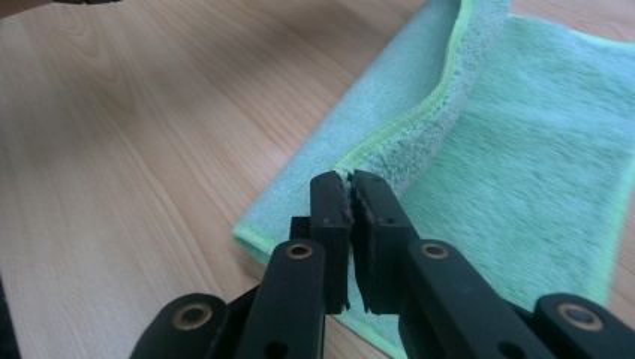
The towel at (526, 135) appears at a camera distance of 186 mm.
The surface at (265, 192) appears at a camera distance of 173 mm.
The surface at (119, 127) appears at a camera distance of 212 mm.
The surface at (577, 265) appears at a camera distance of 148 mm.
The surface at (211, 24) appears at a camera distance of 263 mm.
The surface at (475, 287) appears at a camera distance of 58 mm.
